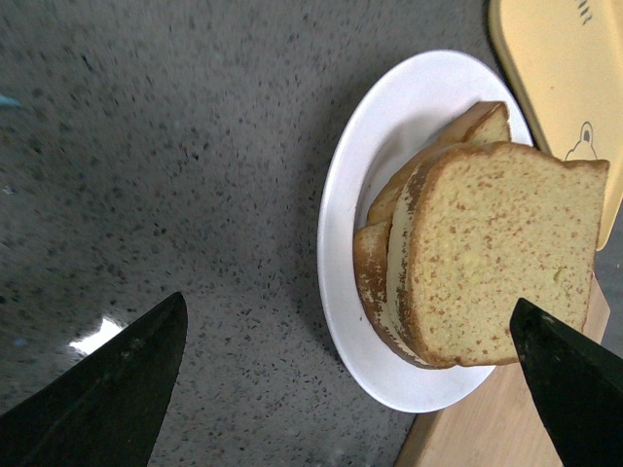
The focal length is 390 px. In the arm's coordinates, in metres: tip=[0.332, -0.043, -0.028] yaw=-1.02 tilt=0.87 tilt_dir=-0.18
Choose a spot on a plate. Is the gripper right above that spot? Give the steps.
Plate: at (435, 85)
Spot straight below the gripper: (215, 292)
Offset right in the picture ~ 0.097 m
Offset up in the picture ~ 0.107 m
Picture right, in the arm's axes = (cos(yaw), sin(yaw)) = (cos(-1.02), sin(-1.02)) = (0.523, -0.852)
Picture up, in the arm's axes = (-sin(yaw), cos(yaw)) = (0.852, 0.523)
Move = offset right * picture right + offset up * picture up = 0.097 * (0.523, -0.852) + 0.107 * (0.852, 0.523) = (0.142, -0.027) m
New position = tip + move = (0.332, -0.043) + (0.142, -0.027) = (0.474, -0.070) m
Length of the move = sqrt(0.142**2 + (-0.027)**2) = 0.145 m
Lined up (within 0.02 m)? 0.145 >= 0.02, so no
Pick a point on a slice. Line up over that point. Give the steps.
Slice: at (500, 218)
Spot straight below the gripper: (215, 292)
Offset right in the picture ~ 0.106 m
Offset up in the picture ~ 0.036 m
Picture right, in the arm's axes = (cos(yaw), sin(yaw)) = (cos(-1.02), sin(-1.02)) = (0.523, -0.852)
Picture up, in the arm's axes = (-sin(yaw), cos(yaw)) = (0.852, 0.523)
Move = offset right * picture right + offset up * picture up = 0.106 * (0.523, -0.852) + 0.036 * (0.852, 0.523) = (0.086, -0.071) m
New position = tip + move = (0.332, -0.043) + (0.086, -0.071) = (0.418, -0.114) m
Length of the move = sqrt(0.086**2 + (-0.071)**2) = 0.112 m
Lined up before moving (within 0.02 m)? 0.112 >= 0.02, so no
